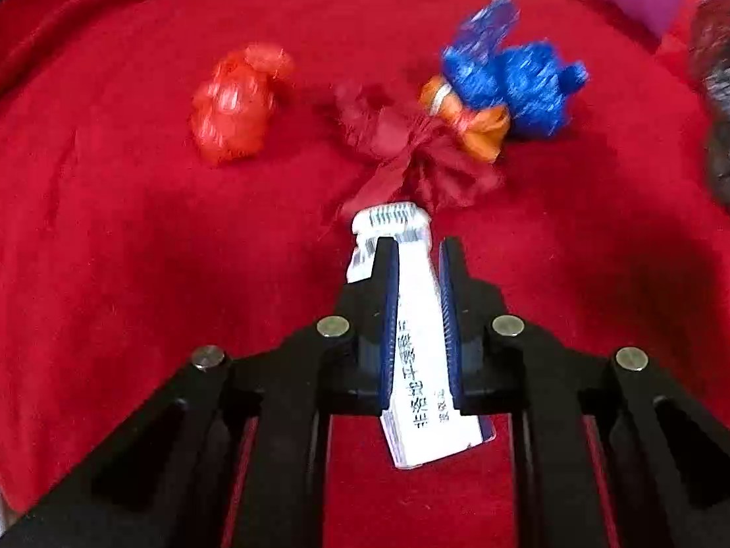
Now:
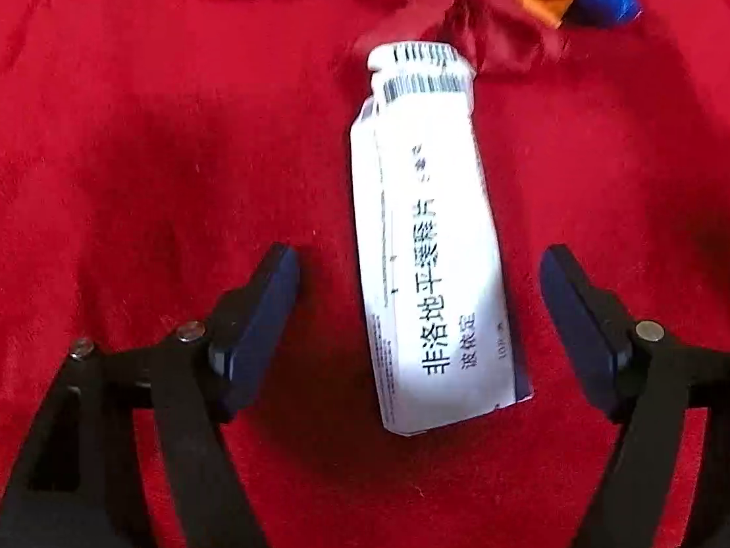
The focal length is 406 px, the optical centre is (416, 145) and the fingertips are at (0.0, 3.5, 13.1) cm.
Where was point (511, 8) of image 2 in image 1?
[454, 160]
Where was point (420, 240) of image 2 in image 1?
[402, 347]
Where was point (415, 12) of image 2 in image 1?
[381, 176]
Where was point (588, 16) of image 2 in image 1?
[523, 137]
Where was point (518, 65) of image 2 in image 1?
[463, 201]
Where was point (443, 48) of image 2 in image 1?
[405, 207]
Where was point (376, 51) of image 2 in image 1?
[357, 217]
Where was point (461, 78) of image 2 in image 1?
[419, 228]
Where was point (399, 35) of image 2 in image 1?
[372, 201]
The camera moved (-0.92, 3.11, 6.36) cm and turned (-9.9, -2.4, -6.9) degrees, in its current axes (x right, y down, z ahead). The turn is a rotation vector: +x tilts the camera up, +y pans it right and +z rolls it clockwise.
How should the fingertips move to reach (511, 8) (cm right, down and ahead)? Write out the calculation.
In image 1: (454, 160)
Lens distortion: too large to triangulate
Depth by eye ≈ 17.0 cm
Right of the camera ≈ 4.2 cm
Down from the camera ≈ -6.1 cm
From the fingertips = (right, down, depth) - fingertips = (4.2, -6.1, 17.0) - (0.0, 3.5, 13.1) = (4.2, -9.6, 3.9) cm
If I closed now, would that point be between the fingertips? no
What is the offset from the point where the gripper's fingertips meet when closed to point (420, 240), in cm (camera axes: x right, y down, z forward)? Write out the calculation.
In image 1: (402, 347)
Lens distortion: too large to triangulate
Depth by eye ≈ 11.0 cm
Right of the camera = (x - centre x) × depth / focal length = (420 - 416) × 11.0 / 406 = 0.1 cm
Down from the camera = (y - centre y) × depth / focal length = (240 - 145) × 11.0 / 406 = 2.6 cm
From the fingertips = (right, down, depth) - fingertips = (0.1, 2.6, 11.0) - (0.0, 3.5, 13.1) = (0.1, -0.9, -2.1) cm
If I closed now, would that point be between the fingertips? maybe
